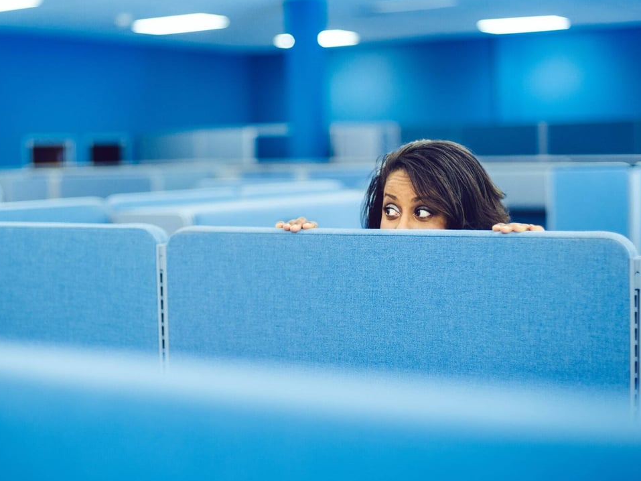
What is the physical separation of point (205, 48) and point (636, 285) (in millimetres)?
13439

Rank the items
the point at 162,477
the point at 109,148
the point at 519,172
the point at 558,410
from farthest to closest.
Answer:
the point at 109,148
the point at 519,172
the point at 162,477
the point at 558,410

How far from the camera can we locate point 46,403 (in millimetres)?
484

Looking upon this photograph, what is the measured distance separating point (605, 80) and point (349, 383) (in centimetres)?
1324

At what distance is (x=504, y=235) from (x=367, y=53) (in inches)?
524

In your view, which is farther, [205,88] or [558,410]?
[205,88]

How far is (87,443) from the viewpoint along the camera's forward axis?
48cm

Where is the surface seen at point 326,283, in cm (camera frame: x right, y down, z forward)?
(1, 8, 150)

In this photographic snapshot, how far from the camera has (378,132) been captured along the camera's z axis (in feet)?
23.1

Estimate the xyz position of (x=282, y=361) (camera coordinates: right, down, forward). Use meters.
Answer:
(-0.07, 0.22, 1.57)

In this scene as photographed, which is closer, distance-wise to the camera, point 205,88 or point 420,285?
point 420,285

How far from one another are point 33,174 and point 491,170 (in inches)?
128

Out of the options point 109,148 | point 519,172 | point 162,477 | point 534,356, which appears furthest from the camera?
point 109,148

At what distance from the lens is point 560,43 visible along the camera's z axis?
12990 millimetres

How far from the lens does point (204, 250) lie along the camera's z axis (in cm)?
163

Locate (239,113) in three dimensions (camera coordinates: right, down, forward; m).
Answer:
(-1.45, -2.27, 15.28)

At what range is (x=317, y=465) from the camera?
0.44 meters

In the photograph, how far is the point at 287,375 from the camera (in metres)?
0.45

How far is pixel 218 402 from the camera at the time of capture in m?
0.45

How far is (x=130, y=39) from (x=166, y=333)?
11.5 meters

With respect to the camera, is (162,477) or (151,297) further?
(151,297)

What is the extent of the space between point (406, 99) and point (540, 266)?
42.6 feet

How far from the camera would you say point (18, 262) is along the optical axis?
184 centimetres
